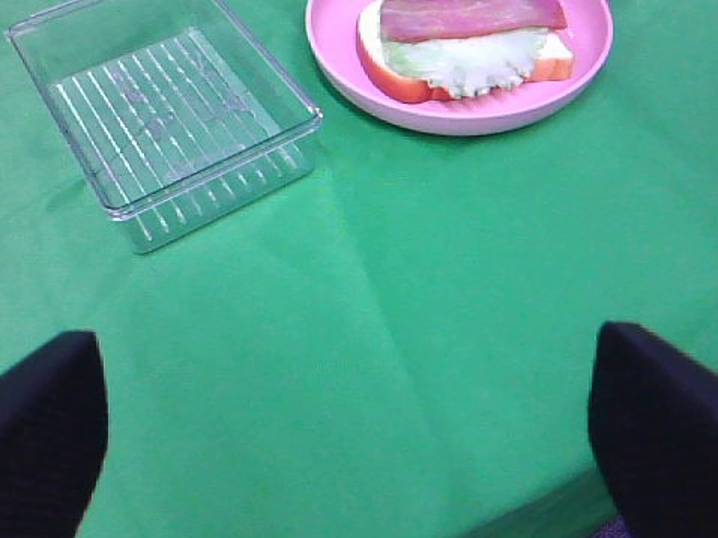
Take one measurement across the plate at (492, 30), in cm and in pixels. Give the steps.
Actual span ≈ 20.7 cm
Edge pixels: (307, 30), (612, 30)
Apparent span = 612 - 307 = 305 px
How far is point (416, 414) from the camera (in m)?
0.366
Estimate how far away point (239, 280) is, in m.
0.417
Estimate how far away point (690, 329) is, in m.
0.392
